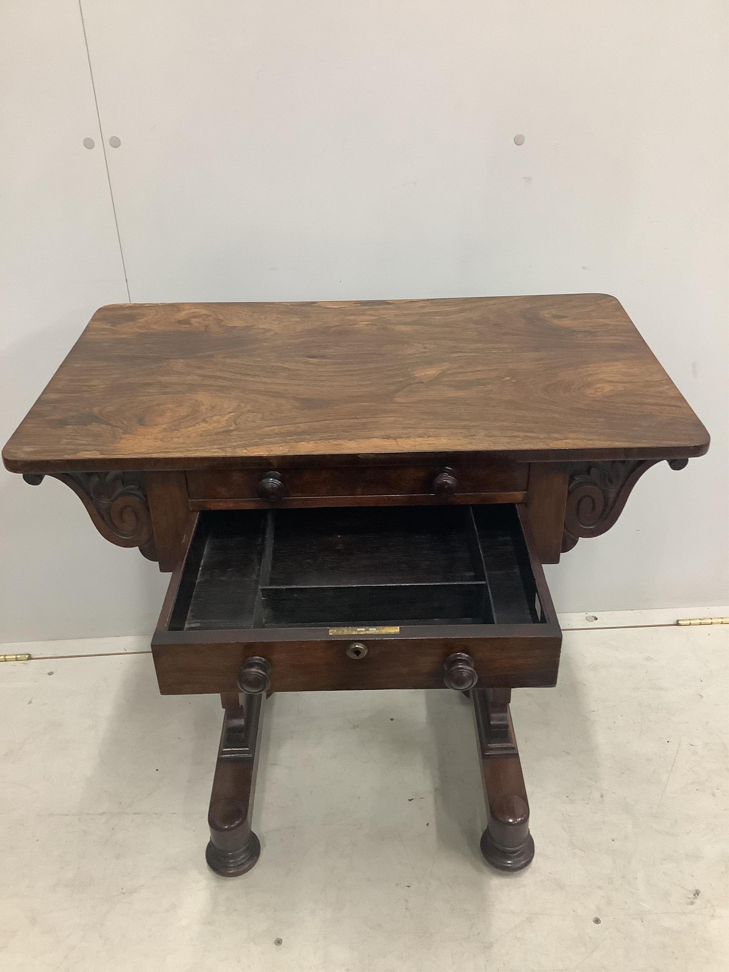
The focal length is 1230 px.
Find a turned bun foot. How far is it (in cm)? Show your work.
Position in the image: (507, 835)
Edges: (507, 870), (508, 796)
Size in pixels = sqrt((508 - 507)^2 + (870 - 796)^2) = 74 px
Physical size: about 9.9 cm
Distance from the camera = focal length * physical size / size in pixels = 1230 * 9.9 / 74 = 164.6 cm
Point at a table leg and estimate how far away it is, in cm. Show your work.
Position in the image: (502, 782)
Edges: (490, 688), (513, 869)
Size in pixels = sqrt((513 - 490)^2 + (869 - 688)^2) = 182 px
Physical size: about 24.8 cm
Distance from the camera = focal length * physical size / size in pixels = 1230 * 24.8 / 182 = 167.6 cm
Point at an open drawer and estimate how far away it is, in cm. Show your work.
Position in the image: (356, 601)
Edges: (163, 606), (548, 592)
Size in pixels = sqrt((548 - 163)^2 + (606 - 592)^2) = 385 px
Physical size: about 49.4 cm
Distance from the camera = focal length * physical size / size in pixels = 1230 * 49.4 / 385 = 157.8 cm
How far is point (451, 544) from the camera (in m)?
1.676
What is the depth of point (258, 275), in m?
1.781
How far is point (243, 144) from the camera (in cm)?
168.7
